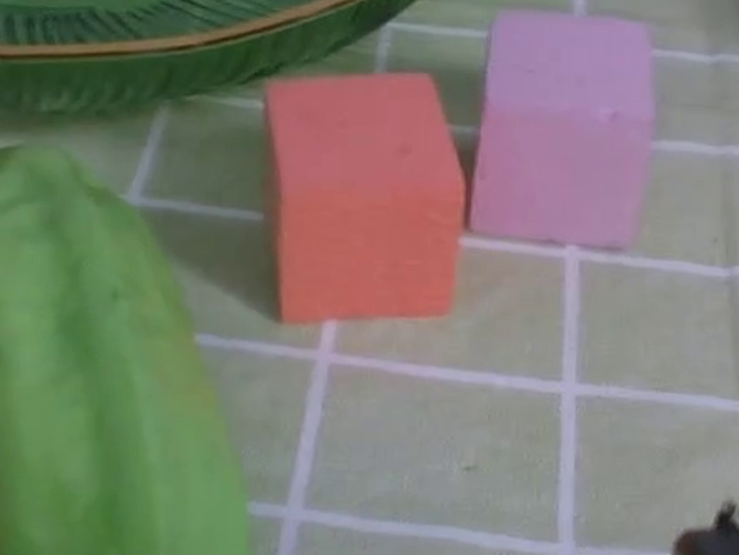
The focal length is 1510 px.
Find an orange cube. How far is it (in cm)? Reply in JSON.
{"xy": [368, 182], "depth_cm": 28.3}
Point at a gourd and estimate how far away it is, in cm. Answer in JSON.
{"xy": [79, 460], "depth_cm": 22.3}
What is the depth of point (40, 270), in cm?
24.9
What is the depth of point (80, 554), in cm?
21.3
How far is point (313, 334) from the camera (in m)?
0.302
